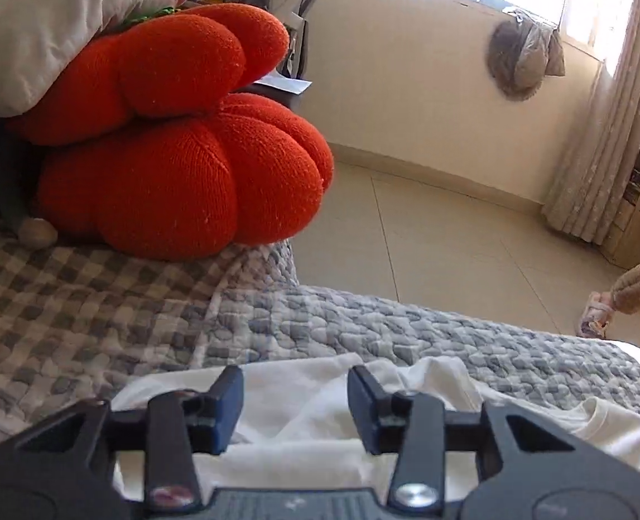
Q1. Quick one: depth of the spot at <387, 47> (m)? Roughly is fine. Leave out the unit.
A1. 1.9

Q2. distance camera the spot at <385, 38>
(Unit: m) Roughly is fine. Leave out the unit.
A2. 1.9

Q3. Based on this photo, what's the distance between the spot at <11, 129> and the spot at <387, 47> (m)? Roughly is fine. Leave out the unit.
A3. 2.0

